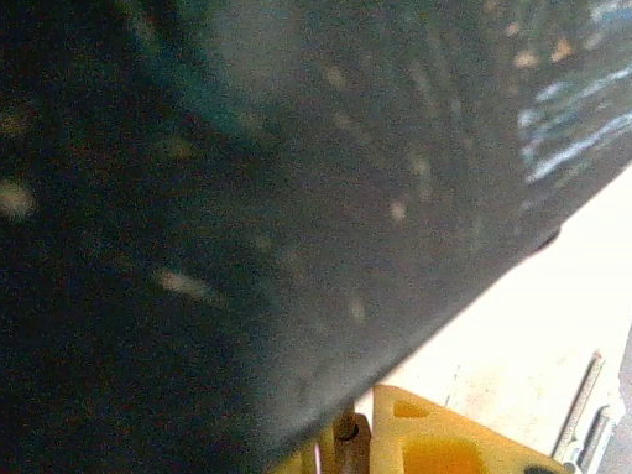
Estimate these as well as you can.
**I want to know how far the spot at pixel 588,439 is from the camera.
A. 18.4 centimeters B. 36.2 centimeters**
B.

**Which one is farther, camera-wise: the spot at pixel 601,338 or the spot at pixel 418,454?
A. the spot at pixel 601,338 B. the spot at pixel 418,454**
A.

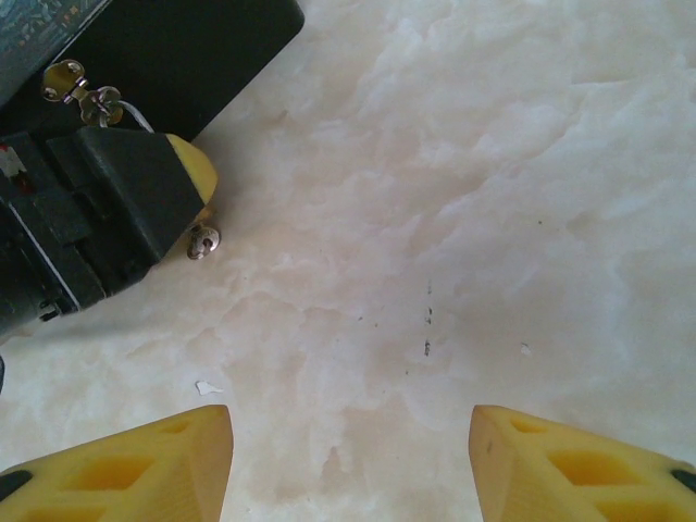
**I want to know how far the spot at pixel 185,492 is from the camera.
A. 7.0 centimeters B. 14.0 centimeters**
A.

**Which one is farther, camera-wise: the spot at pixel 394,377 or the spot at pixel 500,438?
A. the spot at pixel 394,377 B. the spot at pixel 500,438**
A.

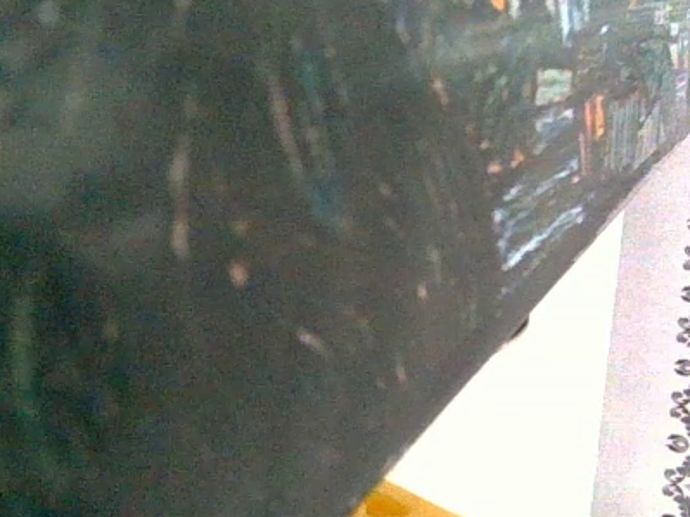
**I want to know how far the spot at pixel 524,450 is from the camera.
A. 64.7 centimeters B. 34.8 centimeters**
B.

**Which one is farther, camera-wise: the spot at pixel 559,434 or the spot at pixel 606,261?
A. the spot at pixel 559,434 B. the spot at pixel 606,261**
B.

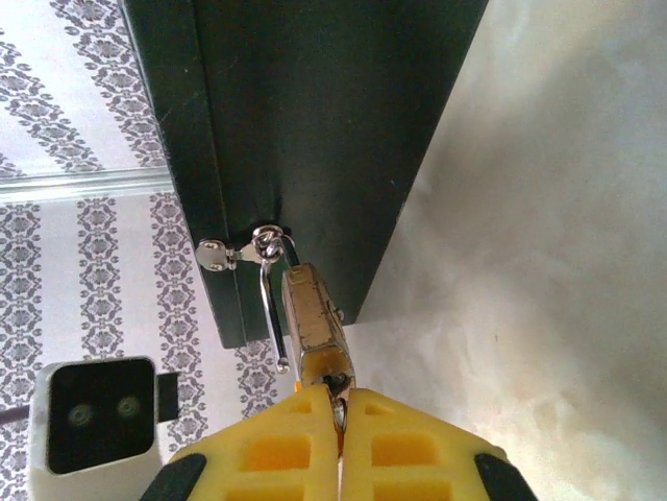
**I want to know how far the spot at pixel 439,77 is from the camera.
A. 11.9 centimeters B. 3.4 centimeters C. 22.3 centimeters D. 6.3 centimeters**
A.

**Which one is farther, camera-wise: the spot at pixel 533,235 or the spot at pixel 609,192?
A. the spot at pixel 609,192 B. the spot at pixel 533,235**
B.

